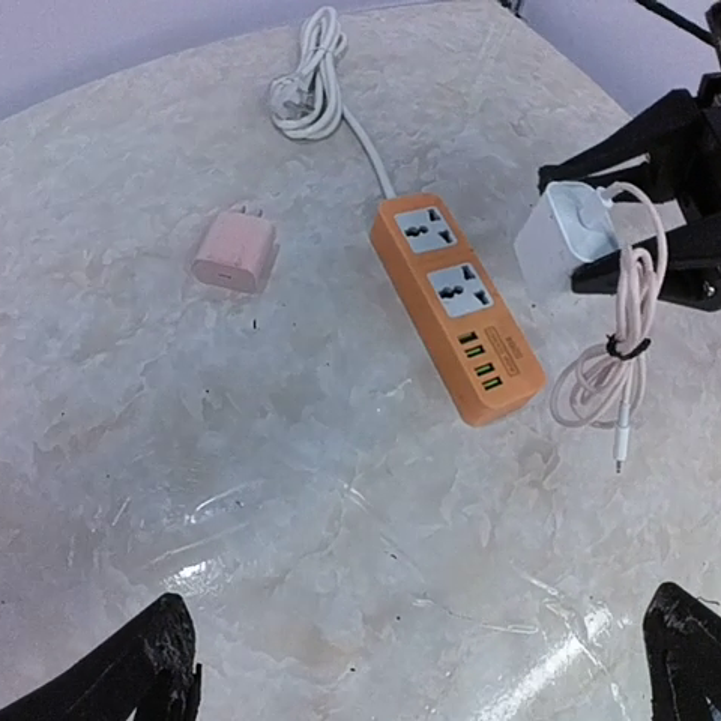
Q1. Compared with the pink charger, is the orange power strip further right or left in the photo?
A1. right

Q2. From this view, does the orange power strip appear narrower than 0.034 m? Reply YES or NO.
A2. NO.

